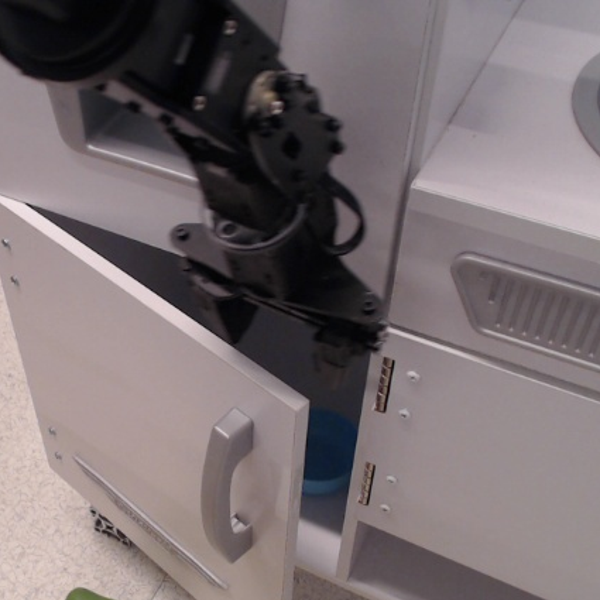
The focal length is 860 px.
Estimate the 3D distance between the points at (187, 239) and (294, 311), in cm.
5.8
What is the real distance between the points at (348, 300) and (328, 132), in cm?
7.6
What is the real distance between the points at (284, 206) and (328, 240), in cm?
5.4
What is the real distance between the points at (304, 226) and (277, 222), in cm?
2.5
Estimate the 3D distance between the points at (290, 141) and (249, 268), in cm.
6.6
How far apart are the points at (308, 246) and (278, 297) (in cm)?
2.5
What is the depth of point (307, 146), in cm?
29.6
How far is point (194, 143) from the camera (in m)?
0.314
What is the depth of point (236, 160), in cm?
29.9
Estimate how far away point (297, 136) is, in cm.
28.8
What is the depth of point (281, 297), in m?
0.358
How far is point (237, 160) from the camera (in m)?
0.299
